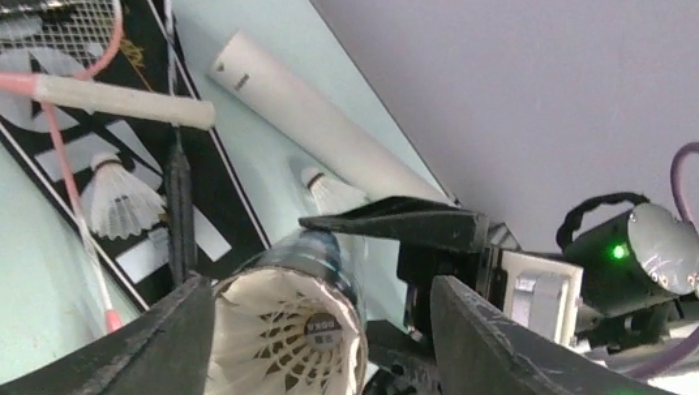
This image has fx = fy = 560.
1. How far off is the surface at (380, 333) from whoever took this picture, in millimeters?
About 369 mm.
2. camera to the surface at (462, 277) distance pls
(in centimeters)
About 35.1 cm.
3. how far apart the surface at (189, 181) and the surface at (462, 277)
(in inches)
About 12.4 in.
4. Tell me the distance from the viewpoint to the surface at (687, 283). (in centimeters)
About 32.0 cm.
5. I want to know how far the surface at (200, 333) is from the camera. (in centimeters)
About 12.5 cm.
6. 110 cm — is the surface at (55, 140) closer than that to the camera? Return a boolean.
True
